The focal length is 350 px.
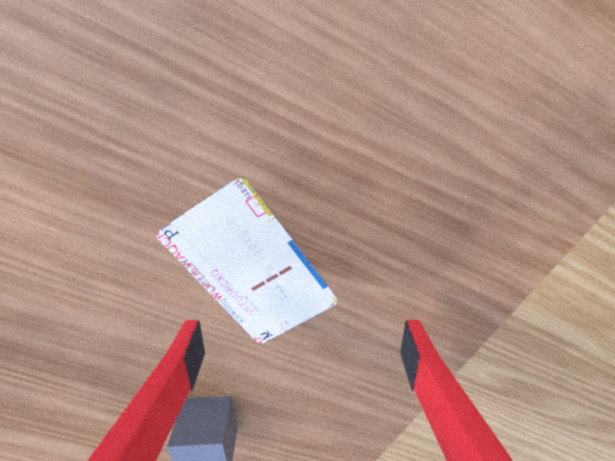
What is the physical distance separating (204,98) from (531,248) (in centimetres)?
17.4

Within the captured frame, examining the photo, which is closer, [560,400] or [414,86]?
[414,86]

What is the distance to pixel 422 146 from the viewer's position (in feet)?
0.517

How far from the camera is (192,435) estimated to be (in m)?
0.201

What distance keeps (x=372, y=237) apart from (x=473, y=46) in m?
0.091

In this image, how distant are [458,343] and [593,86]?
0.144m

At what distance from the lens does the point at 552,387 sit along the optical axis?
23.0 centimetres

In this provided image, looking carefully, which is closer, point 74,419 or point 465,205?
point 465,205

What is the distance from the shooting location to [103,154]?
0.509 feet

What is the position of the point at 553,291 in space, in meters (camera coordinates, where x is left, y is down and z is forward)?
(-0.136, 0.034, 0.196)

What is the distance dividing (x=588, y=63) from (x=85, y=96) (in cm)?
20.6

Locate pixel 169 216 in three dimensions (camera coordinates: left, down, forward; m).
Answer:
(0.066, -0.007, 0.169)

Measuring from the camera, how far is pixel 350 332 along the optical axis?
0.204 m

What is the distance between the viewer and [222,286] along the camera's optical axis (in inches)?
7.34

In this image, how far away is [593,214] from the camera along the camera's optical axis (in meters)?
0.175

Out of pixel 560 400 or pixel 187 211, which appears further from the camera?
pixel 560 400

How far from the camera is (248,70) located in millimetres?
142

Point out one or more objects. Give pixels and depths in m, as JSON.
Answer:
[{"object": "cube", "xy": [204, 430], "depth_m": 0.204}, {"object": "card", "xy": [248, 261], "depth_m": 0.180}]
